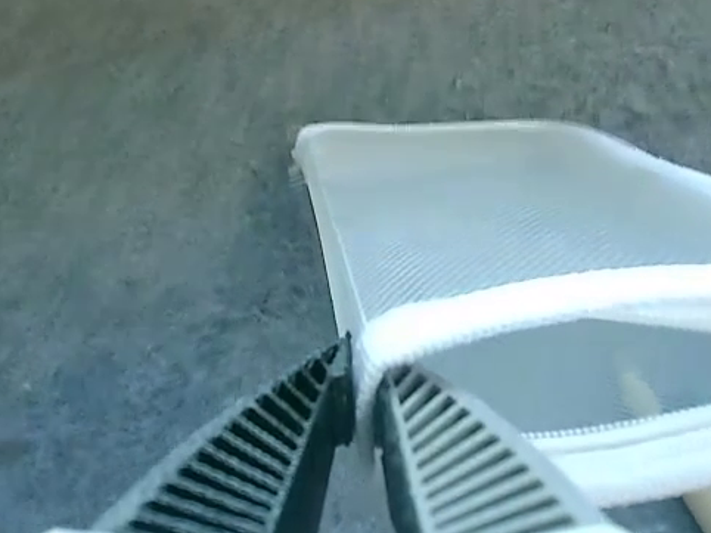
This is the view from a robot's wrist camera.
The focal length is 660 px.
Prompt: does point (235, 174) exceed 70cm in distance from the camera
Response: No

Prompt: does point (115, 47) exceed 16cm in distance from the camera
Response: Yes

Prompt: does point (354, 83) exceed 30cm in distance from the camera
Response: Yes

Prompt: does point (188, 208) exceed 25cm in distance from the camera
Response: Yes

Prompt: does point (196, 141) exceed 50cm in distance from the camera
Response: No

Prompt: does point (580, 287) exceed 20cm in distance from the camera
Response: No

